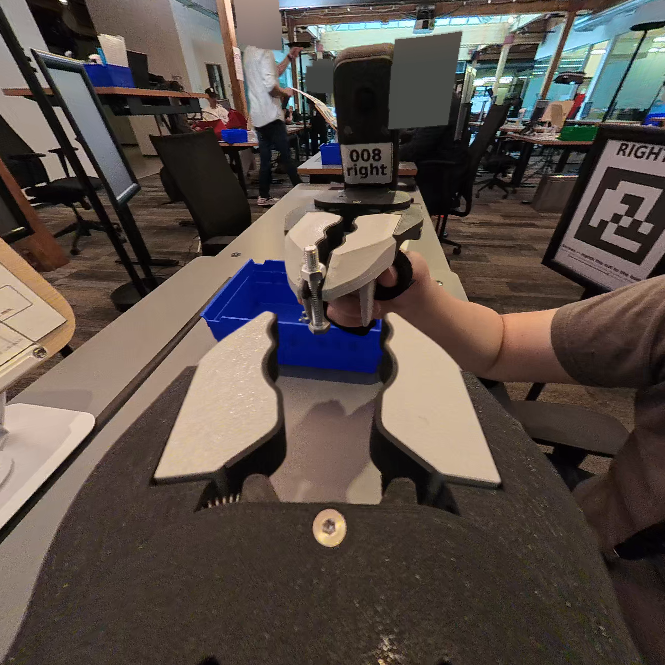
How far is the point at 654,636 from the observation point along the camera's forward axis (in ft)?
0.814

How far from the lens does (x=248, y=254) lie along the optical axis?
0.932 m

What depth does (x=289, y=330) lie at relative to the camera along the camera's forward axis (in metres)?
0.419

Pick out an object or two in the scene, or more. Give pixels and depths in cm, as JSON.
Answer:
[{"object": "blue bin", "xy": [324, 349], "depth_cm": 44.0}, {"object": "framed marker sign", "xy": [619, 212], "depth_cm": 56.8}]

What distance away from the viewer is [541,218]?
3.342 meters

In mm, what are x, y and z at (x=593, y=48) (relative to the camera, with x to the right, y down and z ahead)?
(4624, -5042, 4950)

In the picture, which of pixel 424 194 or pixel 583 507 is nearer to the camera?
pixel 583 507

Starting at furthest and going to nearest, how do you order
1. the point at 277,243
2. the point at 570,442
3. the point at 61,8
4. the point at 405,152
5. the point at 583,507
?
the point at 61,8 > the point at 405,152 > the point at 277,243 > the point at 570,442 > the point at 583,507

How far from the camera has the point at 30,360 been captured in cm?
29.4

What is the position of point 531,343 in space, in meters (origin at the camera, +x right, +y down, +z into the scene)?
(0.276, 0.015, 0.386)

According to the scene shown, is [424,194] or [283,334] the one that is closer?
[283,334]

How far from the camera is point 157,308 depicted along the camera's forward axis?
0.627 metres

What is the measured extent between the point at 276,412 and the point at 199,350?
1.623 feet

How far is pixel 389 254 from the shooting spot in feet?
0.482

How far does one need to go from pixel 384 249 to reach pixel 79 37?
8.102 m

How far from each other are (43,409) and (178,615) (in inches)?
21.58

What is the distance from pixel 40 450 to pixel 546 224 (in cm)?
421.7

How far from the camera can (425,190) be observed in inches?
77.80
